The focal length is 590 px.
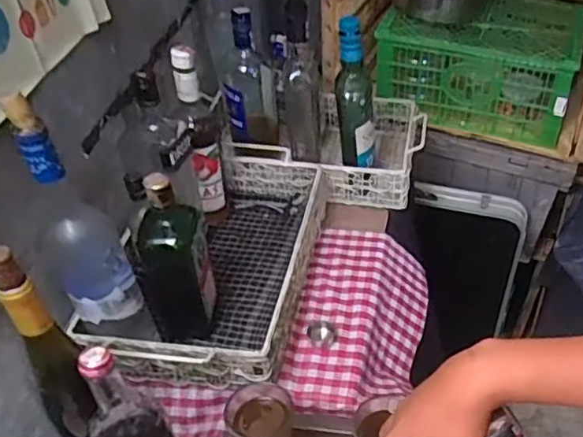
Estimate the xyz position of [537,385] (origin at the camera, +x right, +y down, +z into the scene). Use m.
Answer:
(0.187, 0.126, 0.413)

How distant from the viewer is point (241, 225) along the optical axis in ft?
3.381

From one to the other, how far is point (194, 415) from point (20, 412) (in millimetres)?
193

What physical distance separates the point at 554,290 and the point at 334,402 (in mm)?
960

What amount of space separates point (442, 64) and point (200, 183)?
58.4 centimetres

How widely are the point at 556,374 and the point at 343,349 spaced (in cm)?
41.9

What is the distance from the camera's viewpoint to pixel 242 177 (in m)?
1.052

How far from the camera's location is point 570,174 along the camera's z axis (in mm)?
1220

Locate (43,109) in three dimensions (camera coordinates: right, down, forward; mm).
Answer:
(-266, -114, 759)

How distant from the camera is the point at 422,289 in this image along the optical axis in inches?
38.33

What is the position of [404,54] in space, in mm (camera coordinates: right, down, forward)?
(242, -329, 1258)

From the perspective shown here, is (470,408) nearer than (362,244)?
Yes

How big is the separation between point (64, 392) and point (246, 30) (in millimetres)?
628

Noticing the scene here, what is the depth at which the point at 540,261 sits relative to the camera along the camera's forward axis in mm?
1465

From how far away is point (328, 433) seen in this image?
2.454 ft

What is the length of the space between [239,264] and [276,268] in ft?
0.193

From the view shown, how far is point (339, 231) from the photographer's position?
3.265 ft

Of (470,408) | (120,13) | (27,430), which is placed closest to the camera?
(470,408)

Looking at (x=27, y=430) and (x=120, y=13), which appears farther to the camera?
(x=120, y=13)

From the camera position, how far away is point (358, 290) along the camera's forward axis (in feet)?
2.926

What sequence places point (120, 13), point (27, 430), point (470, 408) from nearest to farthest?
point (470, 408), point (27, 430), point (120, 13)

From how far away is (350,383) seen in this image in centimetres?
77.0
